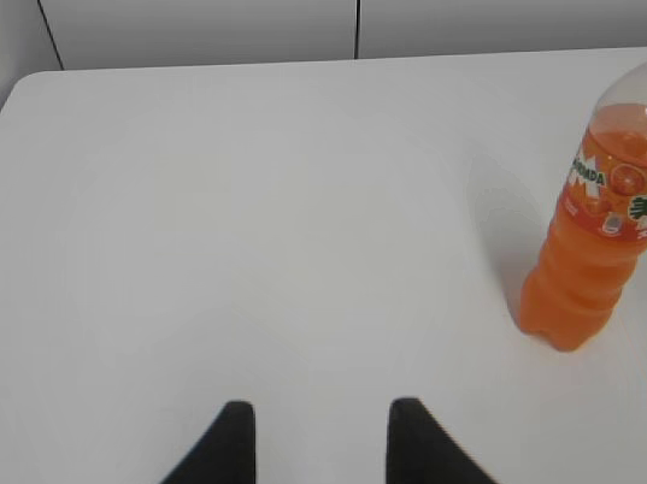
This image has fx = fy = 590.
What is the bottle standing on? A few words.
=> A white table
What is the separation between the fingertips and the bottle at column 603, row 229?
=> 28 centimetres.
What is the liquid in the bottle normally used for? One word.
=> Drinking
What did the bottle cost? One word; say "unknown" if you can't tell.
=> Unknown
